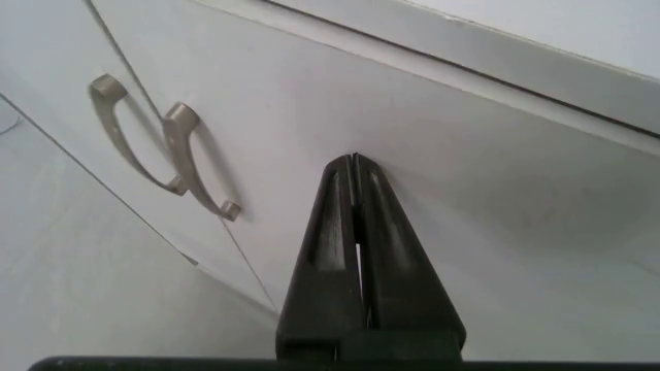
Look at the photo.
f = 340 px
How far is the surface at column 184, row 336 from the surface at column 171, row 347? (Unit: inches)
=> A string stretched from the surface at column 184, row 336 to the surface at column 171, row 347 would measure 1.2 in.
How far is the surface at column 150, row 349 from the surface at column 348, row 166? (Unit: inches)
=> A string stretched from the surface at column 150, row 349 to the surface at column 348, row 166 would measure 29.8 in.
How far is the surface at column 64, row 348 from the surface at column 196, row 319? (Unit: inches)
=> A string stretched from the surface at column 64, row 348 to the surface at column 196, row 319 would measure 10.3 in.
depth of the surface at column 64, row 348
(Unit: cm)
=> The range from the camera to the surface at column 64, row 348 is 68.9 cm.
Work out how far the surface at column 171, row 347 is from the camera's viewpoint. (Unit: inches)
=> The camera is separated from the surface at column 171, row 347 by 27.7 in.
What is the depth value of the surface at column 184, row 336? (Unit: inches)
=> Looking through the camera, the surface at column 184, row 336 is about 28.2 in away.
